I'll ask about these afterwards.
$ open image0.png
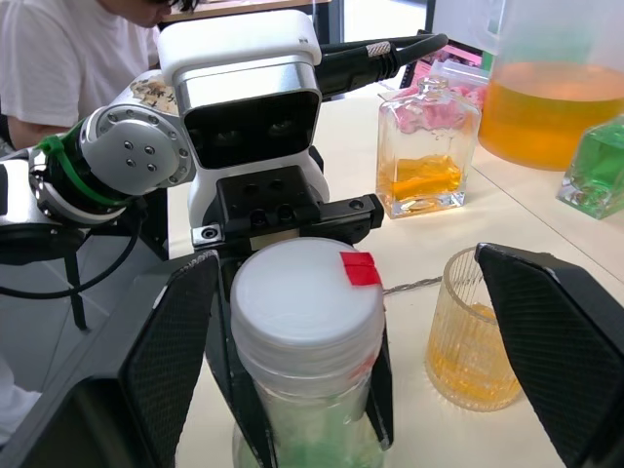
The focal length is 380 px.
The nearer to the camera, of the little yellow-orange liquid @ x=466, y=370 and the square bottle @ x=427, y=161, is the little yellow-orange liquid.
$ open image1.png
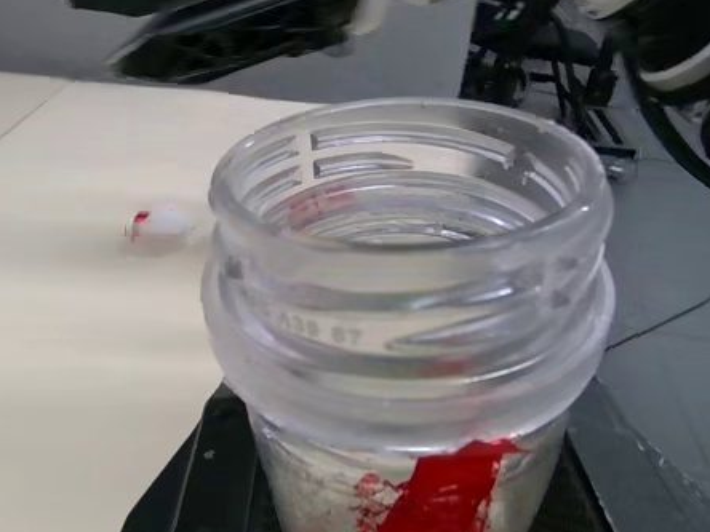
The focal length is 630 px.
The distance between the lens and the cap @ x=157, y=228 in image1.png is 387 mm.
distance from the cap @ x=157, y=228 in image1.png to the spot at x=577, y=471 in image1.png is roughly 359 mm
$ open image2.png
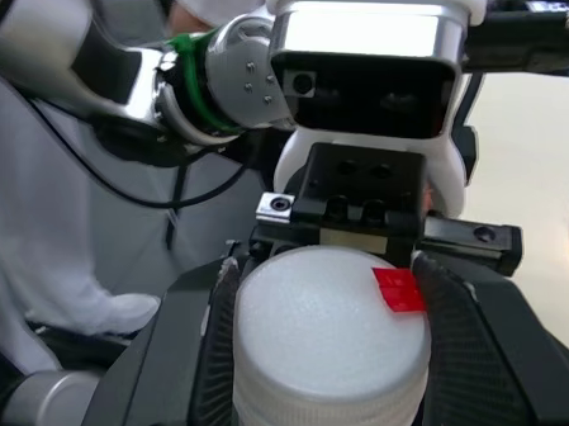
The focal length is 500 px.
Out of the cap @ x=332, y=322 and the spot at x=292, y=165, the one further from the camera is the spot at x=292, y=165.
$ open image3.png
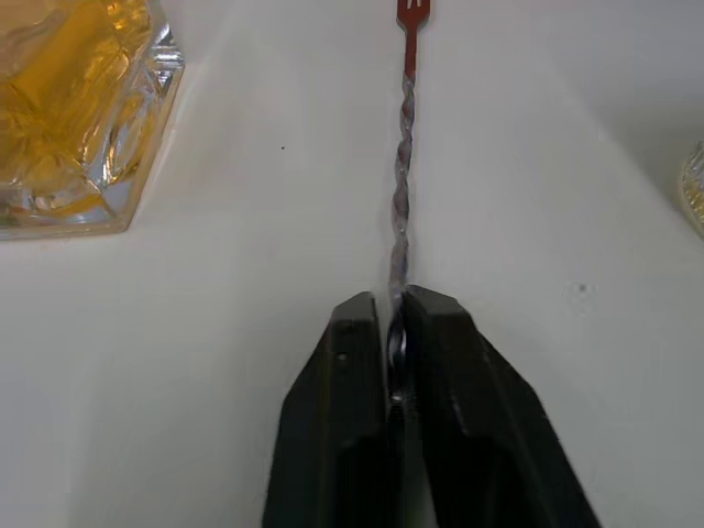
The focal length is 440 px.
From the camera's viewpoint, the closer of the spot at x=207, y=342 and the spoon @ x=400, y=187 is the spot at x=207, y=342.
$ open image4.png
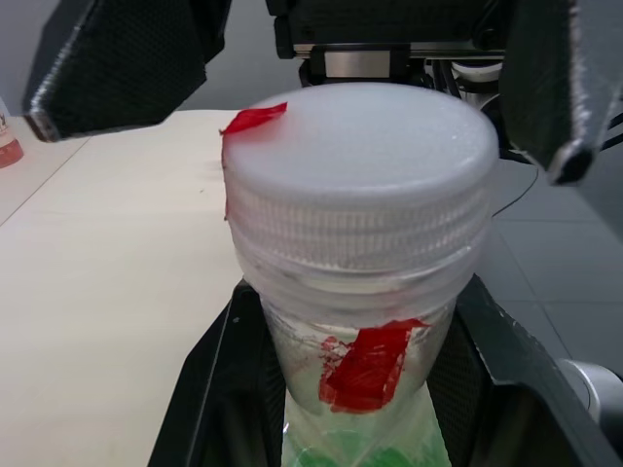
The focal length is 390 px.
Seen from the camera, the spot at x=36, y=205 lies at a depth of 386 mm.
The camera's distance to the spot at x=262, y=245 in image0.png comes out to 138 mm.
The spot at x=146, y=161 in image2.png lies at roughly 350 mm from the camera.
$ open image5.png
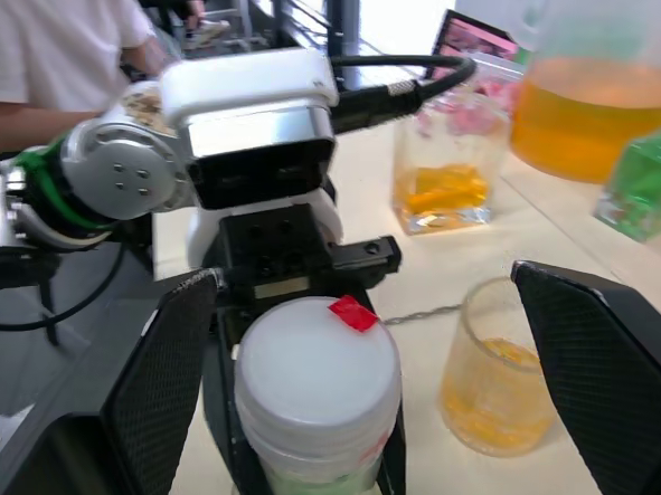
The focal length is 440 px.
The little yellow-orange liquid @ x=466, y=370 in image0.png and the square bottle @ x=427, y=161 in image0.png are 233 mm apart.
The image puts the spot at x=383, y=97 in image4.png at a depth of 65 mm.
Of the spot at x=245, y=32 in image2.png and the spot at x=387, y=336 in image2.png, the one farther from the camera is the spot at x=245, y=32 in image2.png.
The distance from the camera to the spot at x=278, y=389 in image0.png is 95 mm.
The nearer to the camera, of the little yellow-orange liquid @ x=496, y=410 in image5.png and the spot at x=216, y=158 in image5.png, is the spot at x=216, y=158 in image5.png.
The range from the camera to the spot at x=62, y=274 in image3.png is 116 mm.
